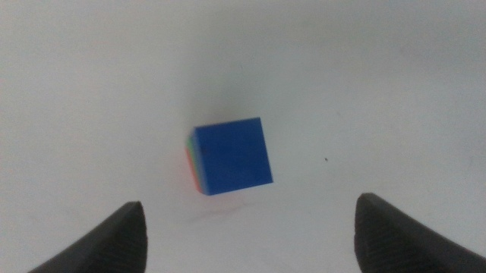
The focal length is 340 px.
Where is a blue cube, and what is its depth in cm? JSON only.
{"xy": [232, 154], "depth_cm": 25.9}
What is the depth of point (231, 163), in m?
0.258
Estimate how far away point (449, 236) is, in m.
0.435
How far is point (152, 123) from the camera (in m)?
0.376
